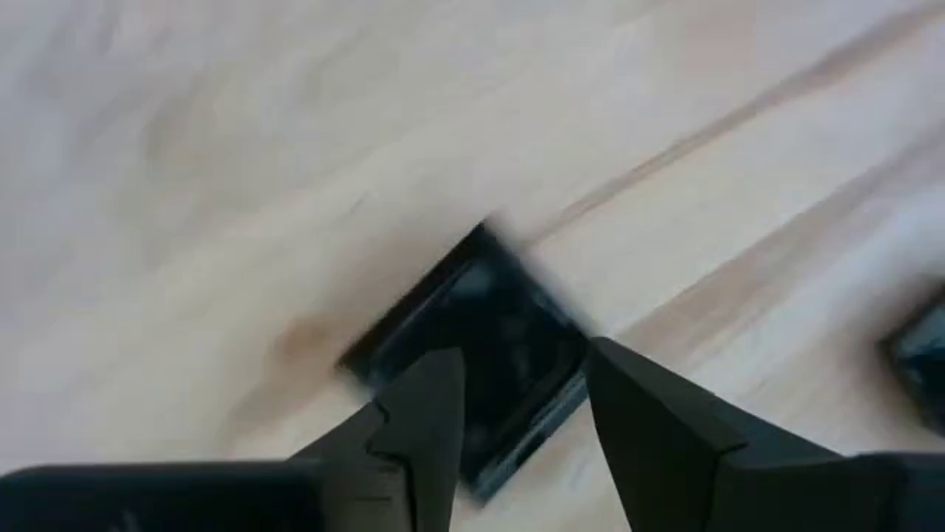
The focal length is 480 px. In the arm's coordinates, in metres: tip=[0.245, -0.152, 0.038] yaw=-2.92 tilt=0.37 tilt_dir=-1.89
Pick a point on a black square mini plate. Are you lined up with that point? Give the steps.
Black square mini plate: pixel (495, 319)
Spot straight below the gripper: (493, 334)
Error right in the image ≈ 0.001 m
Error up in the image ≈ 0.004 m
Image right, in the arm's axes = (cos(yaw), sin(yaw)) = (cos(-2.92), sin(-2.92)) = (-0.976, -0.220)
Image up, in the arm's axes = (-sin(yaw), cos(yaw)) = (0.220, -0.976)
Move = error right * image right + error up * image up = 0.001 * (-0.976, -0.220) + 0.004 * (0.220, -0.976) = (0.000, -0.004) m
Target = tip + move = (0.245, -0.152) + (0.000, -0.004) = (0.245, -0.156) m
Distance to move = sqrt(0.000^2 + (-0.004)^2) = 0.004 m
Lined up (within 0.02 m)? 0.004 < 0.02, so yes
